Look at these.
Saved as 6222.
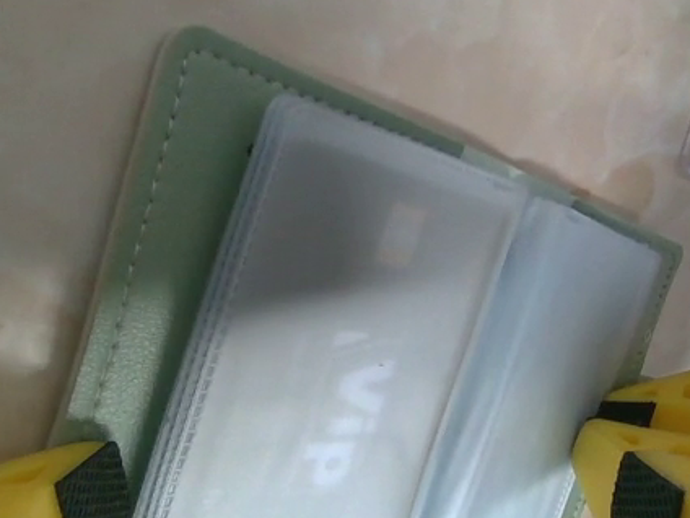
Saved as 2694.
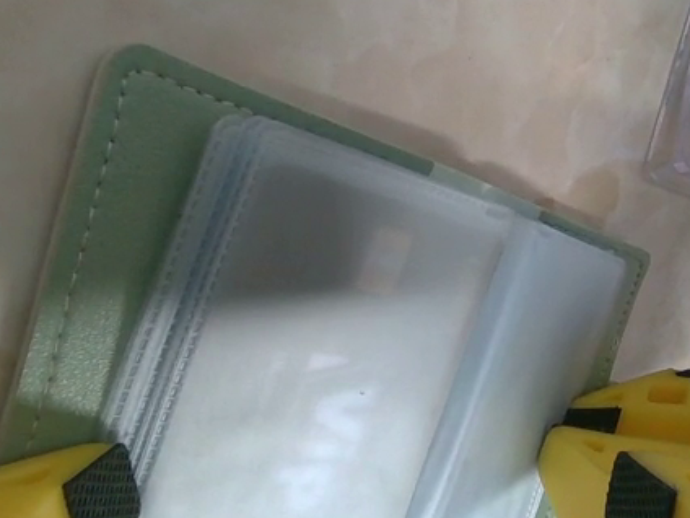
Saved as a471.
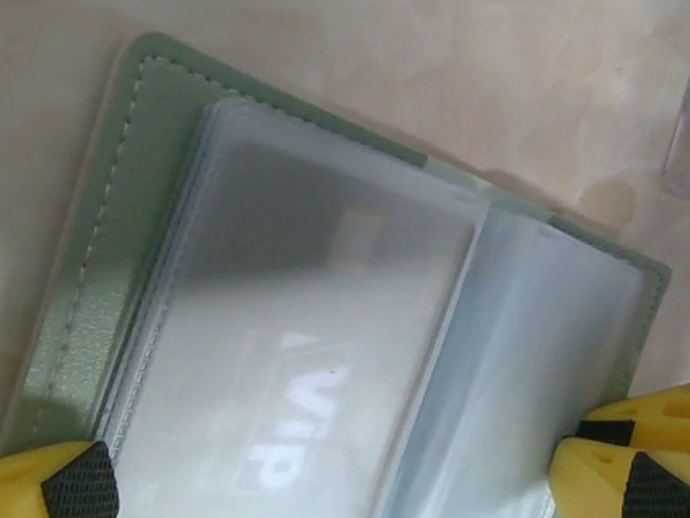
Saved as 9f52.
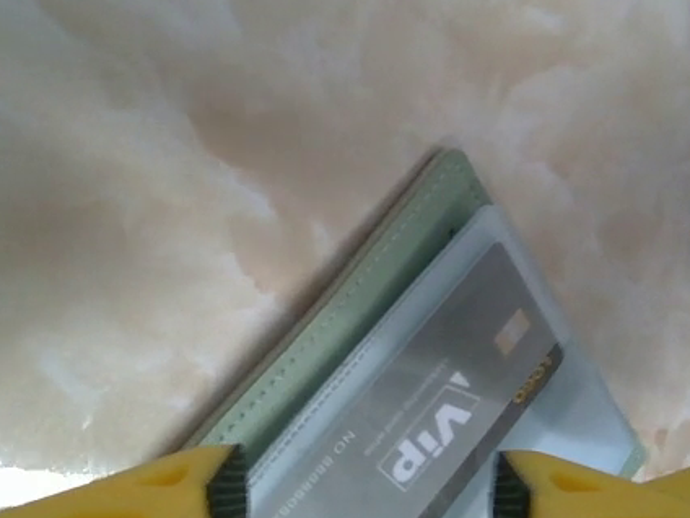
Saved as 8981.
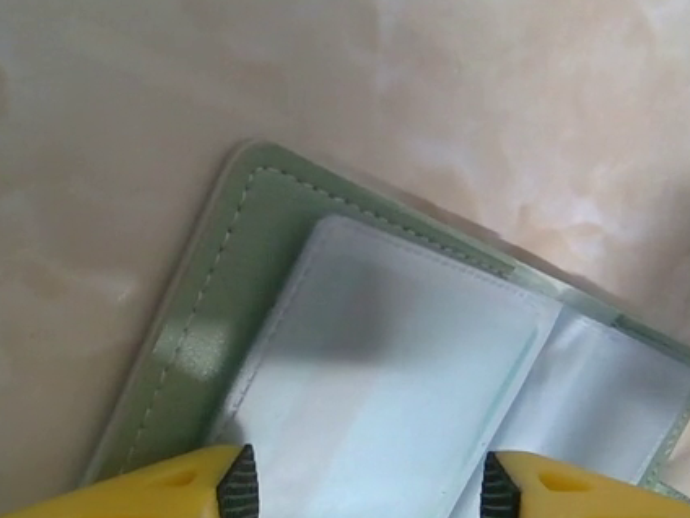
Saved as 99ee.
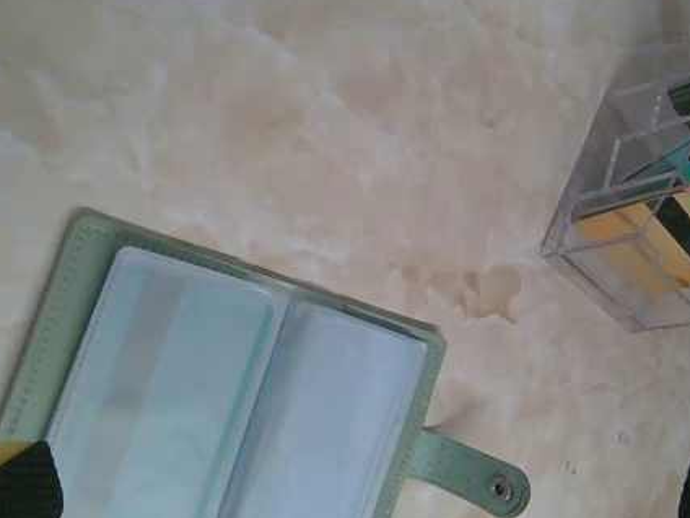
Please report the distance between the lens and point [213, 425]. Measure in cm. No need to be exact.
22cm

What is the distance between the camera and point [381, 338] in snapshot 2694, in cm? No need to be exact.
12cm

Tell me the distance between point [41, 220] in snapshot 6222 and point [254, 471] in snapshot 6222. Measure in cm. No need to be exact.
5cm

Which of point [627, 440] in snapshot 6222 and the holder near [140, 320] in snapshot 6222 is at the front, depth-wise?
the holder near [140, 320] in snapshot 6222

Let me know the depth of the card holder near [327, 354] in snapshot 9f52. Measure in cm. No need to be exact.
15cm

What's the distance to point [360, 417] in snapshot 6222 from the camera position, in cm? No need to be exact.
11cm

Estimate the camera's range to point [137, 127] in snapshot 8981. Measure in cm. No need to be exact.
8cm

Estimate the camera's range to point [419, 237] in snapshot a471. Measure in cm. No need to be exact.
12cm

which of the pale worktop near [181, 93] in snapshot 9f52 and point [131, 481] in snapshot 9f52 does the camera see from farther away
the pale worktop near [181, 93] in snapshot 9f52

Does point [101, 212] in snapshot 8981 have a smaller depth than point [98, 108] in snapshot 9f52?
yes

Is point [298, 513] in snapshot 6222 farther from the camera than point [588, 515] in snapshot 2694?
no

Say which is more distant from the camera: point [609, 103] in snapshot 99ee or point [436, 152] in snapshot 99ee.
point [609, 103] in snapshot 99ee

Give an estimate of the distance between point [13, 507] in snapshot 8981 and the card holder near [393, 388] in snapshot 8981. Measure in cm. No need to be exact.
6cm

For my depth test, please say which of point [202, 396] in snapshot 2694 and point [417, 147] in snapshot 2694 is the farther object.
point [417, 147] in snapshot 2694

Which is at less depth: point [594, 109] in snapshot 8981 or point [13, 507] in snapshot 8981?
point [13, 507] in snapshot 8981

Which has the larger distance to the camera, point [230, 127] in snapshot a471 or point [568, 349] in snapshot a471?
point [568, 349] in snapshot a471

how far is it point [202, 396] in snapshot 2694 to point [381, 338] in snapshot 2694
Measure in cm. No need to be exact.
4cm

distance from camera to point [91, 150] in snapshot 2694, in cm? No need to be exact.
8cm

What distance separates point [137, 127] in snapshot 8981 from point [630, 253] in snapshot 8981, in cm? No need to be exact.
11cm

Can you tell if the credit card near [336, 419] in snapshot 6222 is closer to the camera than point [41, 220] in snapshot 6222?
no

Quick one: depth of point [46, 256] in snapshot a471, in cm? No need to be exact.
9cm

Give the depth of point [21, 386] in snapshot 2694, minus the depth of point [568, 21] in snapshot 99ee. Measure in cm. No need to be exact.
-21cm

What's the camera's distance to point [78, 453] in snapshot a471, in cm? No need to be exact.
9cm

